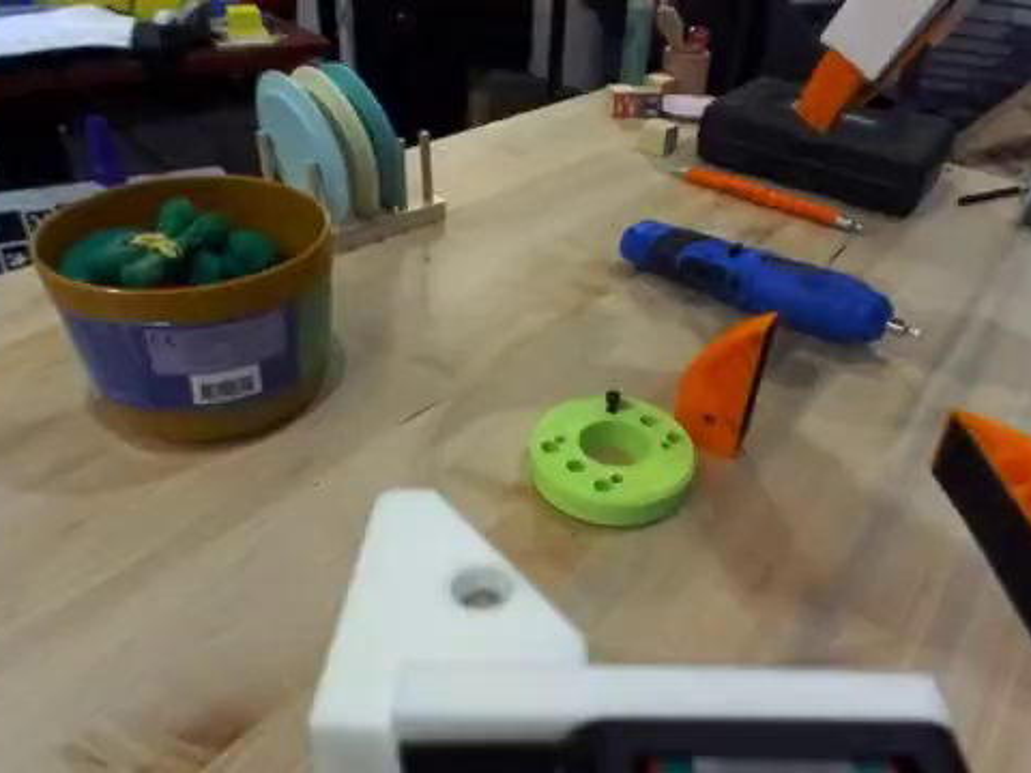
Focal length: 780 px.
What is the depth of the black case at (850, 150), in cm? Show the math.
Physical size ≈ 23.3 cm
Edge pixels: (703, 116), (937, 171)
Size in the image = √((937 - 703)² + (171 - 116)²) = 240 px
Distance from the camera = focal length · physical size / size in the image = 780 · 23.3 / 240 = 75.7 cm
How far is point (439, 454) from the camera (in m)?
0.424
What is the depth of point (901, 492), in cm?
43.4
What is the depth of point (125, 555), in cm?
35.1
